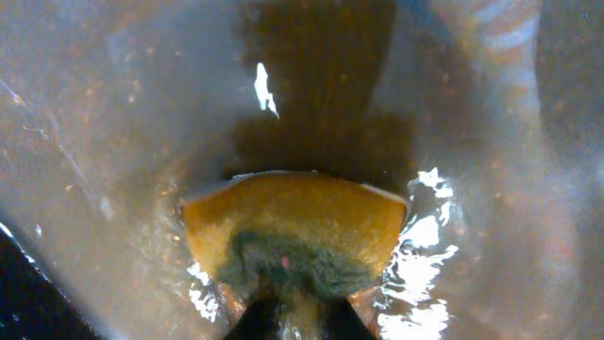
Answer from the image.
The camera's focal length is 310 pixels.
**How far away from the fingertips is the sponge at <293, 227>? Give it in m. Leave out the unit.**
0.03

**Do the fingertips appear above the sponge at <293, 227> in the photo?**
no

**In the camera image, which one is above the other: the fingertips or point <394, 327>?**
the fingertips

